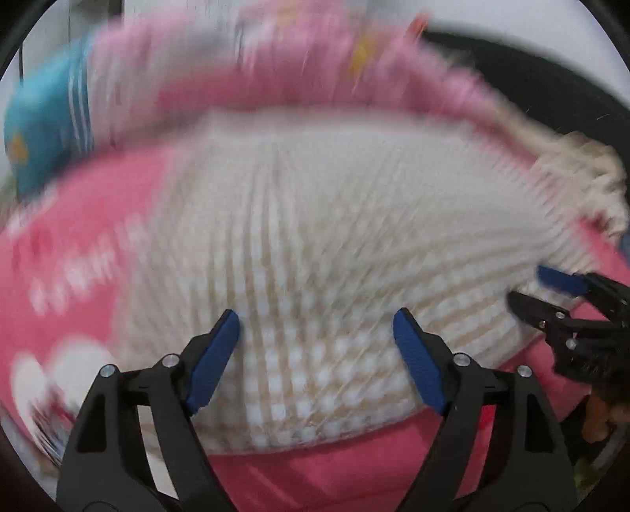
Prompt: How far into the scene is point 175,116, counting from the camera in millimeters? Just the number.
Response: 363

Prompt: Say how far point 342,341 is from point 263,382. (in millimeters) Just the number.
Response: 45

Prompt: What's the 3D distance point 175,116 to point 255,185 in millimeters? Just the number.
Response: 357

Prompt: What's the camera's distance to point 291,241 in millimeters? Just the number.
Response: 154

